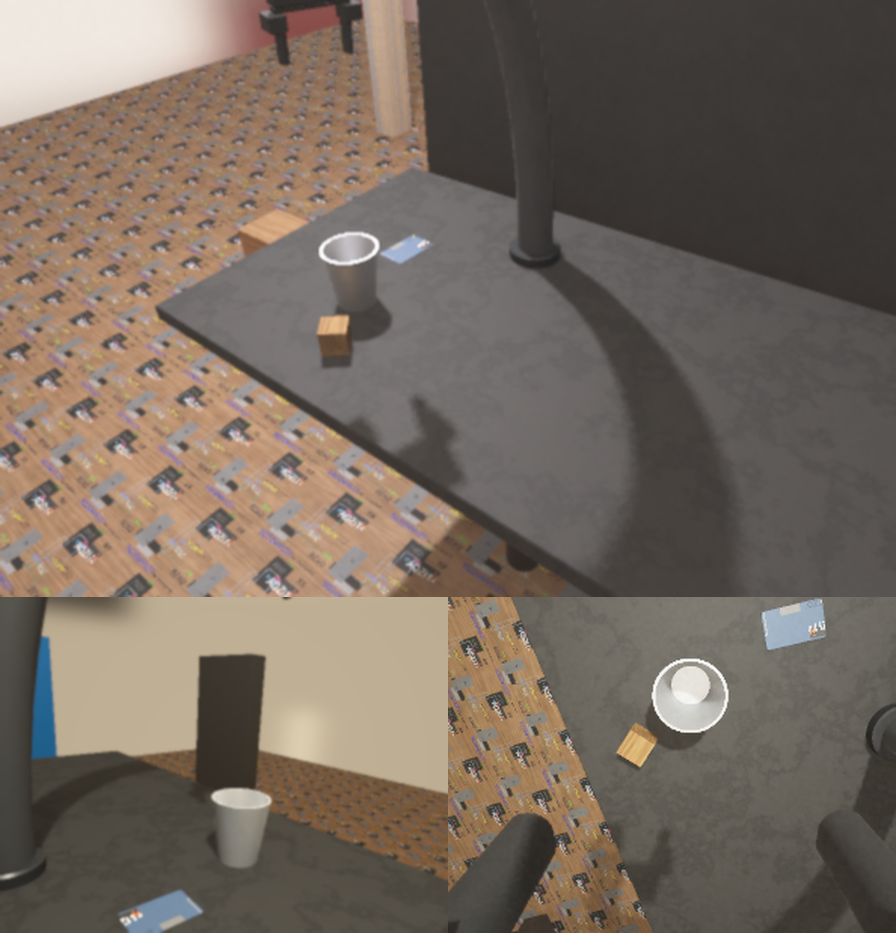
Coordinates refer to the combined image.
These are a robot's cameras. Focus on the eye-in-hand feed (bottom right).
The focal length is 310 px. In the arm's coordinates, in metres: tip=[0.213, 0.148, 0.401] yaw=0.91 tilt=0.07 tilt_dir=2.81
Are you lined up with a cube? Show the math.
Cube: pixel (637, 745)
Where the gripper would land: (690, 678)
Offset right in the image ≈ -0.078 m
Offset up in the image ≈ -0.091 m
Image right, in the arm's axes = (cos(yaw), sin(yaw)) = (cos(0.91), sin(0.91)) = (0.614, 0.790)
Image up, in the arm's axes = (-sin(yaw), cos(yaw)) = (-0.790, 0.614)
Move = offset right × image right + offset up × image up = -0.078 × (0.614, 0.790) + (-0.091) × (-0.790, 0.614) = (0.024, -0.117) m
Goal = tip + move = (0.213, 0.148) + (0.024, -0.117) = (0.237, 0.031) m
Distance to move = √(0.024² + (-0.117)²) = 0.119 m
Lined up (within 0.02 m)? 0.119 ≥ 0.02, so no
